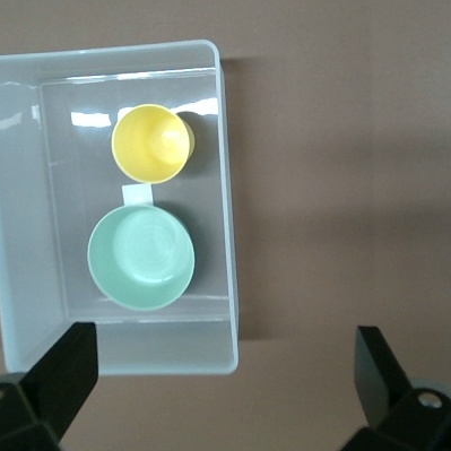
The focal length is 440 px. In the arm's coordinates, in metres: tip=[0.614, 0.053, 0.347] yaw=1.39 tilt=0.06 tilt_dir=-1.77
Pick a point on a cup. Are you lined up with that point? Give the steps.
Cup: at (153, 140)
Where the gripper would land: (265, 211)
Gap right in the picture ≈ -0.127 m
Gap up in the picture ≈ 0.085 m
Picture right, in the arm's axes = (cos(yaw), sin(yaw)) = (cos(1.39), sin(1.39)) = (0.180, 0.984)
Picture up, in the arm's axes = (-sin(yaw), cos(yaw)) = (-0.984, 0.180)
Move = gap right × picture right + gap up × picture up = -0.127 × (0.180, 0.984) + 0.085 × (-0.984, 0.180) = (-0.107, -0.110) m
Target = tip + move = (0.614, 0.053) + (-0.107, -0.110) = (0.507, -0.057) m
Length of the move = √((-0.107)² + (-0.110)²) = 0.153 m
Lined up (within 0.02 m)? 0.153 ≥ 0.02, so no
